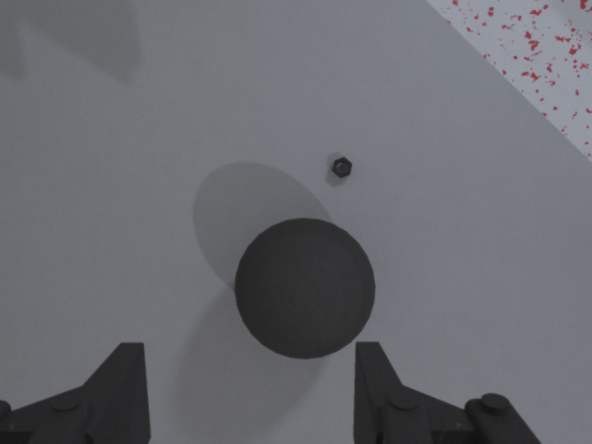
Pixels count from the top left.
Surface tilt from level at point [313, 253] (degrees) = 37
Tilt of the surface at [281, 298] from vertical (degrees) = 79
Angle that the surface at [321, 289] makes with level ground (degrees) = 16
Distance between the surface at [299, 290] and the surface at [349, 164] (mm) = 88
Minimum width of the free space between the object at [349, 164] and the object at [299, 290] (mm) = 31
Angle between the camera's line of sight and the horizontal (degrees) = 86
